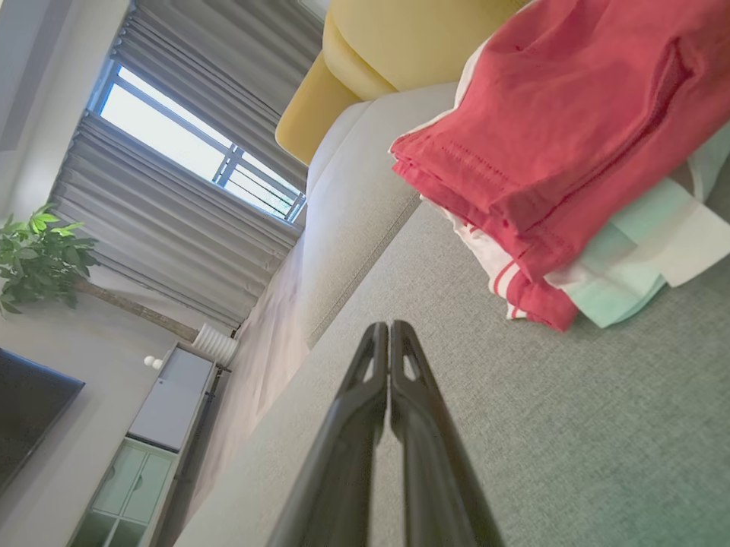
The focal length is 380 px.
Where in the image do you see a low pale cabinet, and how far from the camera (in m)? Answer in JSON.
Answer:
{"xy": [160, 411], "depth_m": 2.395}

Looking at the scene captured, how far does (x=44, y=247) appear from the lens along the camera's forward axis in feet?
9.396

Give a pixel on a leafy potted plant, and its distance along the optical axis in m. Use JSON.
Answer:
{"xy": [32, 251], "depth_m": 2.774}

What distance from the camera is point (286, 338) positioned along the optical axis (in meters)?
2.172

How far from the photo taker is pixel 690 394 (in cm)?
11.1

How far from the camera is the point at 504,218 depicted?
6.49 inches

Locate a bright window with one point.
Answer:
(165,121)

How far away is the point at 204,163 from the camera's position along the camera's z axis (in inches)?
145.72

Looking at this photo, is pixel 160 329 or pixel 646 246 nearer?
pixel 646 246

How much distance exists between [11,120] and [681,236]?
4.082 meters

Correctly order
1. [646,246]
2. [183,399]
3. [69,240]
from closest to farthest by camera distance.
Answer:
[646,246] < [183,399] < [69,240]

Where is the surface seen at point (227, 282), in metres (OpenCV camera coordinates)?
(-1.411, 0.096, 3.944)

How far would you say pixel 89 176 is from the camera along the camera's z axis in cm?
348.1

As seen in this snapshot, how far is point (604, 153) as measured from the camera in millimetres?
138

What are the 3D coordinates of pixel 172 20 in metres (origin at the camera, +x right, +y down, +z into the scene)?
(-1.509, -1.987, 3.105)

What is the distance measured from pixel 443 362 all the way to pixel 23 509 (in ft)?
8.811

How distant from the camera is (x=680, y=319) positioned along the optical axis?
125 mm

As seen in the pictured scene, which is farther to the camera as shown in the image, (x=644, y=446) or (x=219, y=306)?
(x=219, y=306)

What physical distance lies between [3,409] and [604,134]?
9.926 feet

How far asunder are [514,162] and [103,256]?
439.7 cm
